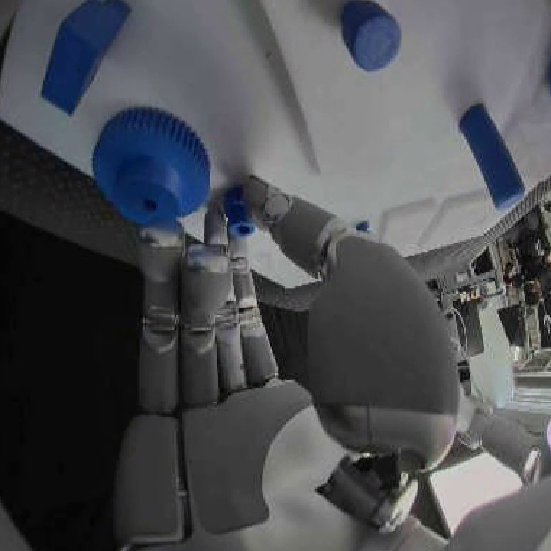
which is nearer, point (392, 171) or point (146, 178)
Tell me briefly.
point (146, 178)

Give the depth of the blue gear at (152, 165) relative to the camera. (in cm) Tell me briefly.
Depth: 6.9 centimeters.

Where along the depth axis is point (266, 175), counting from the camera? (in cm) Tell me briefly.
Close to 11.0 centimeters.

Okay, point (411, 100) versus point (446, 201): which one's closer to the camera? Answer in a sentence.
It looks like point (411, 100) is nearer.

What's the depth to point (356, 114)? (in cm) Tell me briefly.
About 6.6 centimeters.

If I'm looking through this camera, how far away is point (408, 114)? (in cm) Answer in a sentence.
I'd estimate 6.4 centimeters.

